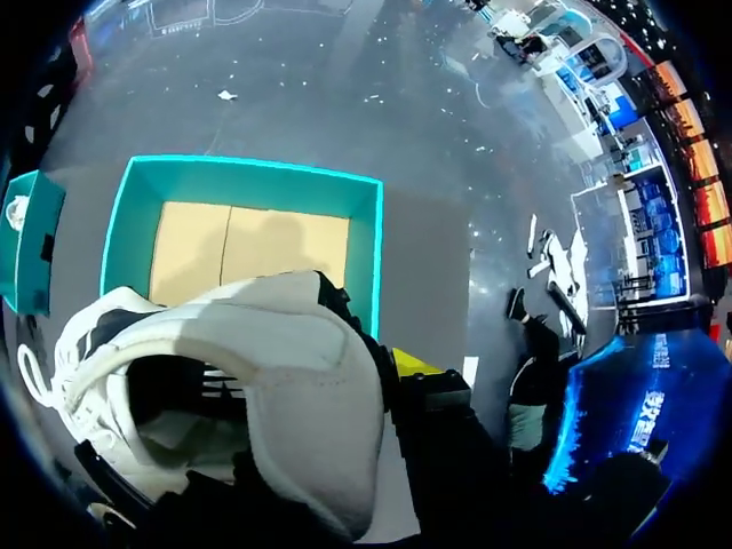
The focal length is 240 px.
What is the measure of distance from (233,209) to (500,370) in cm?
174.4

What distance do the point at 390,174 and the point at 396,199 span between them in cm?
5.9

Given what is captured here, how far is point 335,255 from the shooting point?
0.41m

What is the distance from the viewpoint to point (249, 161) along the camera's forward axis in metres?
0.25

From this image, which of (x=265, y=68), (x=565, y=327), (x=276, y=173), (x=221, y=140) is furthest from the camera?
(x=565, y=327)

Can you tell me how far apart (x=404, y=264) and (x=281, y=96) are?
455 millimetres

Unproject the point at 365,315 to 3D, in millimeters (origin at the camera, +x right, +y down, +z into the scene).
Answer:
(-7, 63, 296)

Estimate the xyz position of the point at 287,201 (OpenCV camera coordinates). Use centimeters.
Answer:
(-13.0, -9.6, 35.4)

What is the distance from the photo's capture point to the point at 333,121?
17.82 inches

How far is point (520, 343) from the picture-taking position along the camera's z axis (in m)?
1.49

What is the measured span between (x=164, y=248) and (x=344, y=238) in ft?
1.08

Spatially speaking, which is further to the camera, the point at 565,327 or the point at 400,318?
the point at 565,327

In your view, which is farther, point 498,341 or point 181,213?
point 498,341

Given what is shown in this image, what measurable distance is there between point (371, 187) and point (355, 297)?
0.15 meters

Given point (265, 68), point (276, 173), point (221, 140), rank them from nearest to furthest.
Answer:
point (276, 173), point (221, 140), point (265, 68)

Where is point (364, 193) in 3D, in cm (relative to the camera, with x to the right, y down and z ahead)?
(-1.0, -9.8, 33.2)

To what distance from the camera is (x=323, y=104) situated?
17.67 inches

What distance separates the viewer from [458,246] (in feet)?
1.69

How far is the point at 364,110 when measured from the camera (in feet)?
1.59

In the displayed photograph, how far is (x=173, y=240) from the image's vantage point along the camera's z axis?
310mm

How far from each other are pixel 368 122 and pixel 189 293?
0.50 m

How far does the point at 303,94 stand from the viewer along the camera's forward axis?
435 mm
